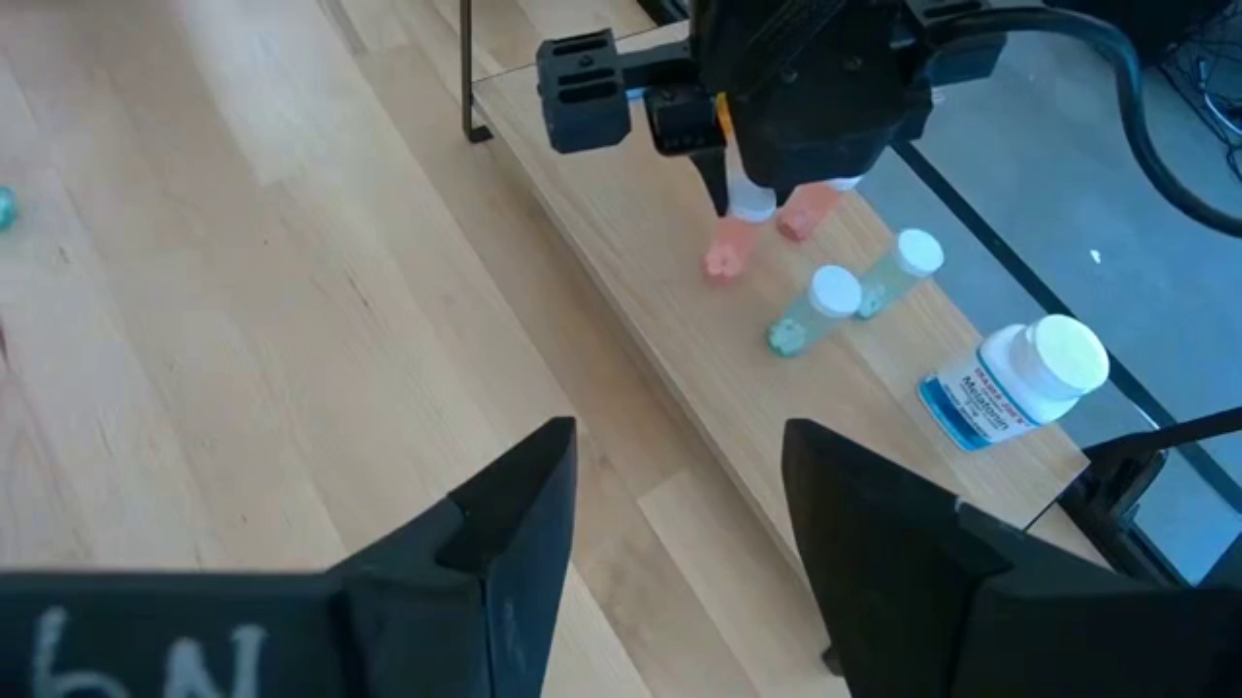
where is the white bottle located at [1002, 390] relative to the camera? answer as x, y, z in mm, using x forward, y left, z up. (313, -191, -22)
